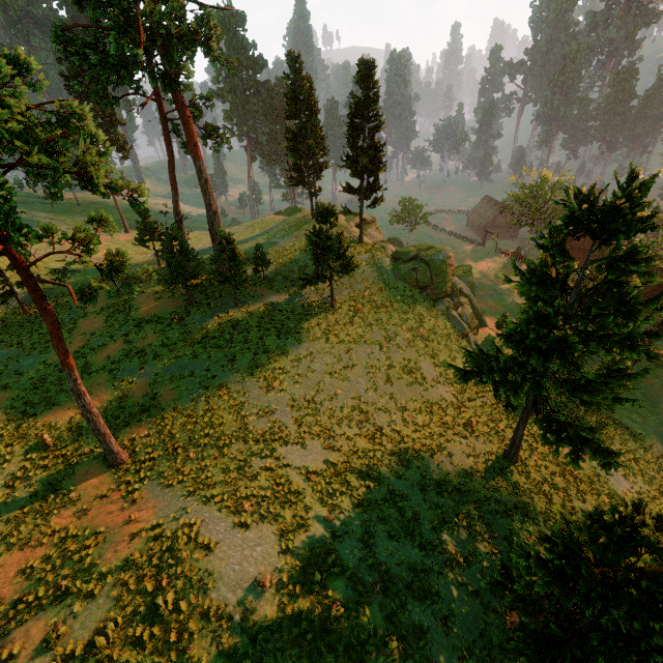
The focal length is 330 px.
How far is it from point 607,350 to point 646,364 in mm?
34066

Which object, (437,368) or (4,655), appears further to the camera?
(437,368)

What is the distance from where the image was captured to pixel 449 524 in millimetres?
15320

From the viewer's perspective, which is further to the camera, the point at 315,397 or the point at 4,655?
the point at 315,397

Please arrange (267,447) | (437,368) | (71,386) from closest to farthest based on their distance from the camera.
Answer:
(71,386) < (267,447) < (437,368)

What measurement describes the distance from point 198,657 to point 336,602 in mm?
4118

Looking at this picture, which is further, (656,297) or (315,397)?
(315,397)

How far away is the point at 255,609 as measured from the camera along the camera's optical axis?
10.0 meters

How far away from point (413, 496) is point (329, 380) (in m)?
9.30

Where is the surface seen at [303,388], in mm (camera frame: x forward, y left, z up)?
(22078, 1897, -3829)

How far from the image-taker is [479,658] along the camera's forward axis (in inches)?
432

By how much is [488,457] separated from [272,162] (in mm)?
74941

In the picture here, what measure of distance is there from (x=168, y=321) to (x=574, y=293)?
2551cm

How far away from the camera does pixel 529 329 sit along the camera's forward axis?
1455 centimetres

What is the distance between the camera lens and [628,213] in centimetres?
1263

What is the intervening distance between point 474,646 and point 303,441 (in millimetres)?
10865

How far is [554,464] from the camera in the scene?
2150 centimetres

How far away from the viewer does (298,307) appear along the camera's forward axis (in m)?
28.2

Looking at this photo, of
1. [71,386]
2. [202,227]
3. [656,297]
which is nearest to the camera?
[656,297]

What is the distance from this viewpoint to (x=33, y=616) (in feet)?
32.6

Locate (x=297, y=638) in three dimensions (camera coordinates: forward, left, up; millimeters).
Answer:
(9664, 982, -8954)

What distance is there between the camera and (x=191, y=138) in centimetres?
2452

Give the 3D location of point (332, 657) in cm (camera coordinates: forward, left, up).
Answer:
(948, -1, -932)
